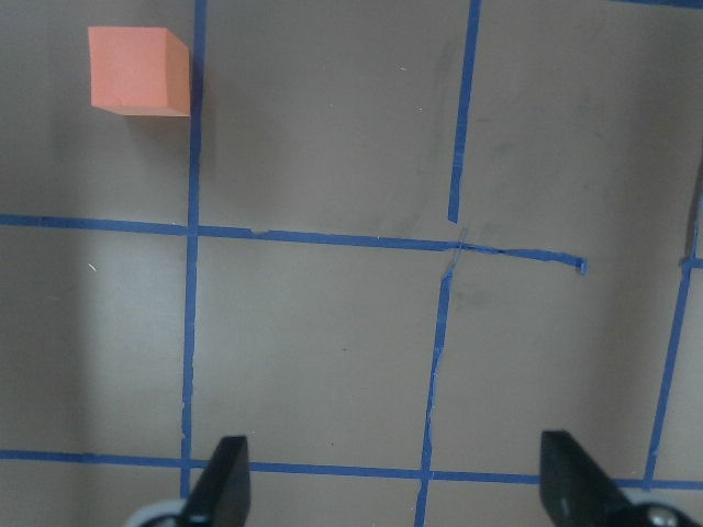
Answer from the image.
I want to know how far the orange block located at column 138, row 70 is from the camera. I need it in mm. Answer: Approximately 401 mm
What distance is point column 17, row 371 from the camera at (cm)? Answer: Approximately 50 cm
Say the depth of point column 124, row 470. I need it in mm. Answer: Approximately 517 mm
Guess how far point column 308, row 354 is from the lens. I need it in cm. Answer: Approximately 50 cm
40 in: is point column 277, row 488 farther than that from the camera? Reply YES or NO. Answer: NO
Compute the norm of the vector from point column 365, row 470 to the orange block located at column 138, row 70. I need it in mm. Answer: Approximately 426 mm
